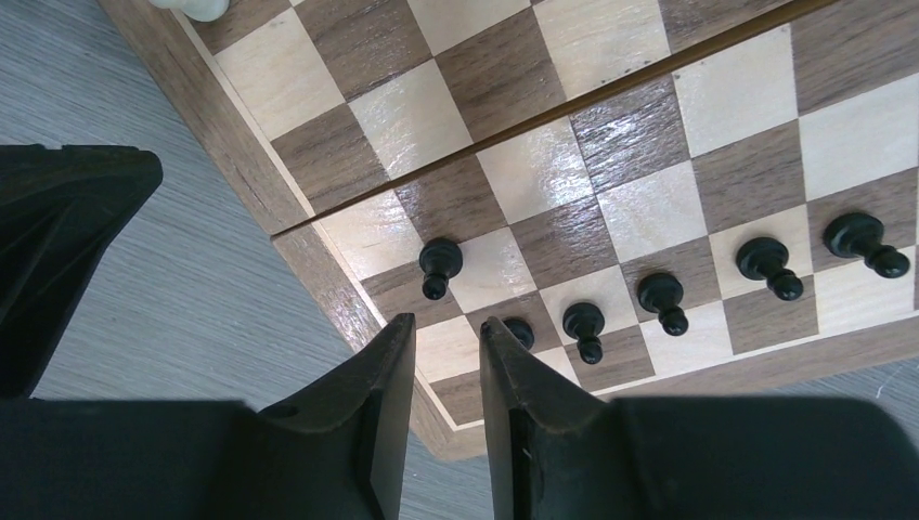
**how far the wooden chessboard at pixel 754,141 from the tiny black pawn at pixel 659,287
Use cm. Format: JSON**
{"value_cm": 5.5}

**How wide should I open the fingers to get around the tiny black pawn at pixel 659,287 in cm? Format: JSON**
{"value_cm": 1.2}

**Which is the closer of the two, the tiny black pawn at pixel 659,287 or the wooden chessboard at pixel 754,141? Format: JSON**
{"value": "wooden chessboard"}

